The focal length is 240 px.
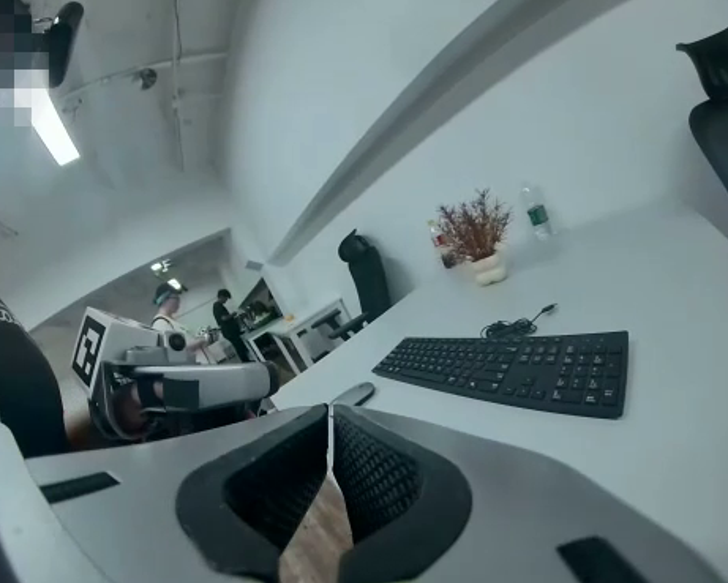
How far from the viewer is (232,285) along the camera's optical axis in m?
4.042

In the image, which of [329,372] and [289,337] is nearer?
[329,372]

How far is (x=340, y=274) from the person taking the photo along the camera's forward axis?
77.65 inches

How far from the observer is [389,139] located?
106.9cm

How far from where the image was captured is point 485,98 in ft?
2.290

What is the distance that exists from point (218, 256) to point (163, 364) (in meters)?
4.629

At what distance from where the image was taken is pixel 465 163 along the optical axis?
0.888m

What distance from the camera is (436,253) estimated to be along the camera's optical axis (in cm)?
120.5

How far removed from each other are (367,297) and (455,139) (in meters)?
1.048

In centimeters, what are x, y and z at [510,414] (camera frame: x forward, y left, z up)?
(25.5, -18.2, -14.8)

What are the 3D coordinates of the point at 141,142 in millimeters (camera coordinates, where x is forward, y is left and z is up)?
(1650, 2319, 1620)

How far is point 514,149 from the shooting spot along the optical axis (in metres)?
0.730

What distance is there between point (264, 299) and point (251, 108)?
271.3 cm

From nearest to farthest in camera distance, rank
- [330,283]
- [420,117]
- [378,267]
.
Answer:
1. [420,117]
2. [378,267]
3. [330,283]

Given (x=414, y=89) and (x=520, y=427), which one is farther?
(x=414, y=89)

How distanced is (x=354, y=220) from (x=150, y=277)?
420.0 centimetres

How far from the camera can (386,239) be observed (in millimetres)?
1409

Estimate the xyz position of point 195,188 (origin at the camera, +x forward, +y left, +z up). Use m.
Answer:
(2.480, 2.140, 1.344)

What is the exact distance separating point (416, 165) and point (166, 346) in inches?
46.03

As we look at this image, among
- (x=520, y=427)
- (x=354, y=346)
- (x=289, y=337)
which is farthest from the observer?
(x=289, y=337)

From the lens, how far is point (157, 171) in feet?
7.215

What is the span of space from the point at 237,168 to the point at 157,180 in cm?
126.4
